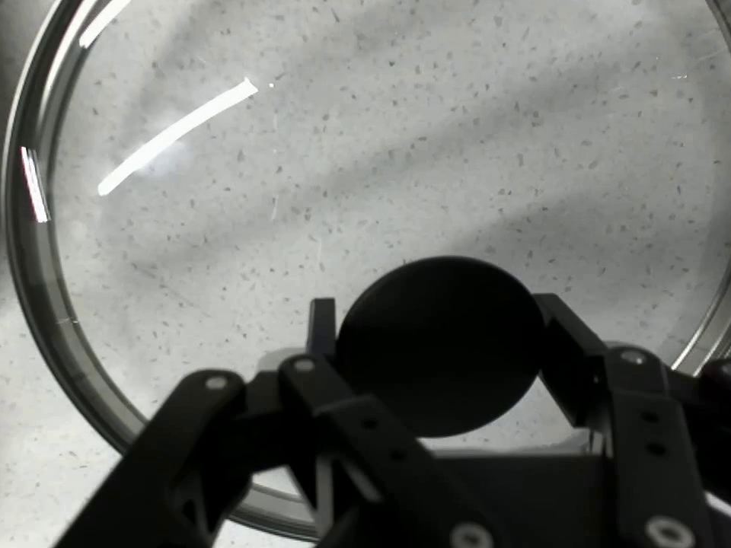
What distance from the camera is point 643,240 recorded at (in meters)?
0.244

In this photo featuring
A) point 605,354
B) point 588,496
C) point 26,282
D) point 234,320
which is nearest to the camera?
point 588,496

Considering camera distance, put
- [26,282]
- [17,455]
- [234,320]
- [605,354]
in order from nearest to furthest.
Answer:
[605,354] → [26,282] → [234,320] → [17,455]

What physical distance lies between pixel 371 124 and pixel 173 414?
0.148m

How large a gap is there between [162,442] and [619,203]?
208 mm

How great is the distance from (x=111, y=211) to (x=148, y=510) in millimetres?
176

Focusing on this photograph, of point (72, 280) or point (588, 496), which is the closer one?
point (588, 496)

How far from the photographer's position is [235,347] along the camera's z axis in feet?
0.839

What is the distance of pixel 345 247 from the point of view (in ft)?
0.783

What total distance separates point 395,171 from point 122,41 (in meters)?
0.115

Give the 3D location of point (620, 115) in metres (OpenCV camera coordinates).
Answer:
(0.099, -0.062, 0.222)

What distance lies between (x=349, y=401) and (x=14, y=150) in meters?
0.156

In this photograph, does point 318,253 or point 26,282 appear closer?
point 26,282

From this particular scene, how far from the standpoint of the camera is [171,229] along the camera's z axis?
0.232 meters

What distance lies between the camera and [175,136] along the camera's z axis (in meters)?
0.216

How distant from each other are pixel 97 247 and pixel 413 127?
0.143 meters

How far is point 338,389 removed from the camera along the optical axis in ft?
0.363

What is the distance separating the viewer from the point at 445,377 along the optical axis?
6.04 inches

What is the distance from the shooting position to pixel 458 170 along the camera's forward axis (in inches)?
8.97

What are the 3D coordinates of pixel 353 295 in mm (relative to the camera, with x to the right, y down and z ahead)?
(-6, 10, 248)

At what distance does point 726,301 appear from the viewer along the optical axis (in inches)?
9.26

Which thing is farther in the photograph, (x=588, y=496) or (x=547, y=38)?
(x=547, y=38)

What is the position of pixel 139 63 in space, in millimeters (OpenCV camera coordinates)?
(-86, -80, 205)
